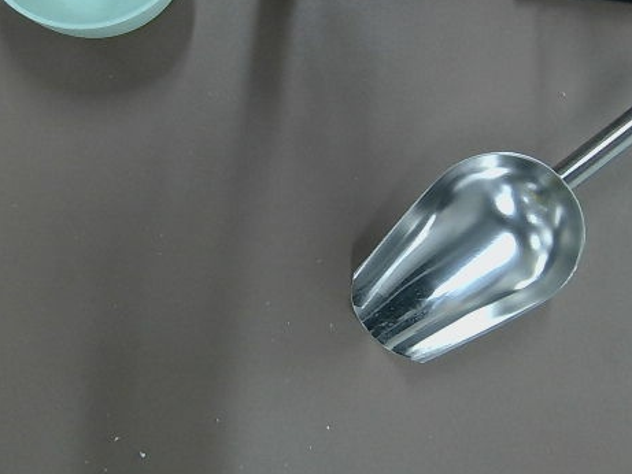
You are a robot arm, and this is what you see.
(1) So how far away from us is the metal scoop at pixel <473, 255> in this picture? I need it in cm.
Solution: 40.5 centimeters.
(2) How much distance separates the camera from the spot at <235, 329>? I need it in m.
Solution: 0.412 meters.
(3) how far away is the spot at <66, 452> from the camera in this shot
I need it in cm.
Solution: 39.8 centimeters.
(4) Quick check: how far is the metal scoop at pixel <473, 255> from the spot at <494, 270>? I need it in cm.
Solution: 1.6 centimeters.
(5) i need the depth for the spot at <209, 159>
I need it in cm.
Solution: 42.1 centimeters.
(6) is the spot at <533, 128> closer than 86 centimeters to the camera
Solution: Yes.
